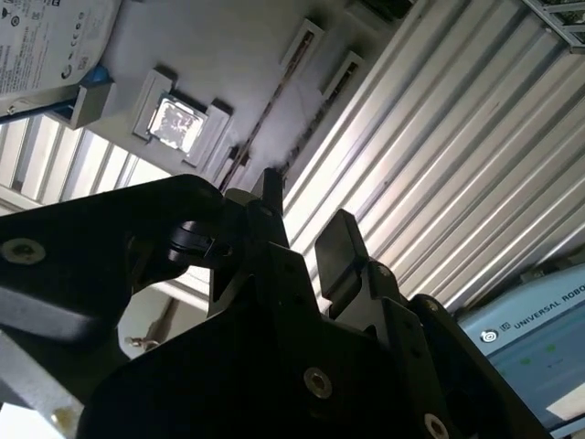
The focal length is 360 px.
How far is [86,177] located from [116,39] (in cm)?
12.2

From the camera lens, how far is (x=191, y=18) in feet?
0.819

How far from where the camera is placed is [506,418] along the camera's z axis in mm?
77

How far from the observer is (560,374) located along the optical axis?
382mm

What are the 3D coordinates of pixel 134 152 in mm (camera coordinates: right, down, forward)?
(-129, -55, 296)

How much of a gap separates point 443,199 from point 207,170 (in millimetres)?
207

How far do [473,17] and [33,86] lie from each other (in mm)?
289

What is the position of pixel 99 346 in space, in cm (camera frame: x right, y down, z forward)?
(-3.5, 2.3, 6.6)

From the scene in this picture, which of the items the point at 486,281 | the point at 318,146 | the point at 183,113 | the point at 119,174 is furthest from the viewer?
the point at 486,281

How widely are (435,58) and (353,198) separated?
0.127 metres

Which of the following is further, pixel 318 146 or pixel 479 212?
pixel 479 212

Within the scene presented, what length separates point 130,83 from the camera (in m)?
0.270

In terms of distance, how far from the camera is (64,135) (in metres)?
0.298

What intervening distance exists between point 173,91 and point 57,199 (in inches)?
6.13

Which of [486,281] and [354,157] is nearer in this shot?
[354,157]

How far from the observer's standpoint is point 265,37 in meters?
0.255

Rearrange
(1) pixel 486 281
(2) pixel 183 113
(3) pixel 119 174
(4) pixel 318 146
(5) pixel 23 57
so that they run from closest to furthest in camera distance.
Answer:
(5) pixel 23 57
(2) pixel 183 113
(4) pixel 318 146
(3) pixel 119 174
(1) pixel 486 281

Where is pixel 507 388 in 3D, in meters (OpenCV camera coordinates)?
(0.053, 0.041, 0.087)

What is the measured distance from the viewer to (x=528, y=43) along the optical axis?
0.261 meters

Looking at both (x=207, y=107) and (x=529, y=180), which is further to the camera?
(x=529, y=180)

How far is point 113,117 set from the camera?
283mm

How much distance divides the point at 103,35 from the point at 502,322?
414mm

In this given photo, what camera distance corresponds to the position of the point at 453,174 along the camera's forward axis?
30.9cm
